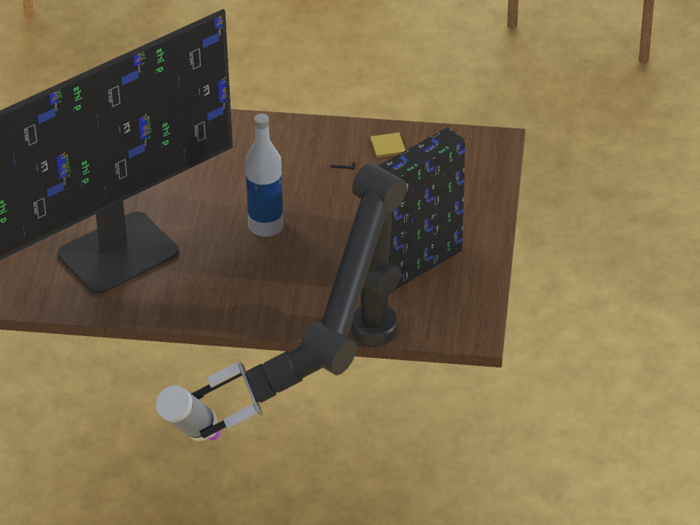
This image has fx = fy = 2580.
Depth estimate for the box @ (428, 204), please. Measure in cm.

The box @ (428, 204) is at a depth of 533 centimetres.

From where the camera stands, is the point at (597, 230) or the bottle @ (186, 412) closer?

The nearer to the camera, of the point at (597, 230) and the bottle @ (186, 412), is the bottle @ (186, 412).

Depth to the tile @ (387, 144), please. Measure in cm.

Measured from the camera, the tile @ (387, 144) is 574 centimetres away.

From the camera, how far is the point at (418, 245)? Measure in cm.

The distance between the camera and the point at (418, 245) comes out to 539 centimetres.

